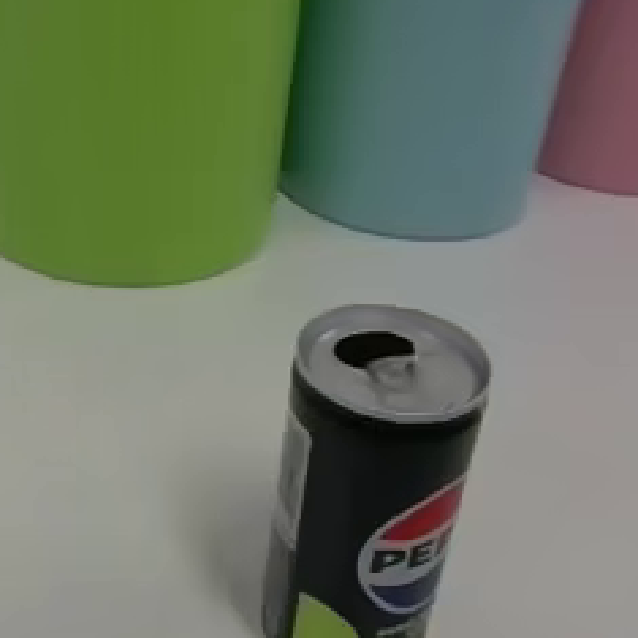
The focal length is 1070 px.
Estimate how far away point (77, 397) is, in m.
0.418
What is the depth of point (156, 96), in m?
0.442
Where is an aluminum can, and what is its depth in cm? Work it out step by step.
Pixel: (384, 495)
Opposite edges: (275, 486), (458, 510)
Size in pixels = √((458 − 275)² + (510 − 486)²) = 185 px
Real size ≈ 5.0 cm
Depth = focal length × real size / size in pixels = 1070 × 5.0 / 185 = 28.9 cm
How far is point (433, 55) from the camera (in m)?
0.513
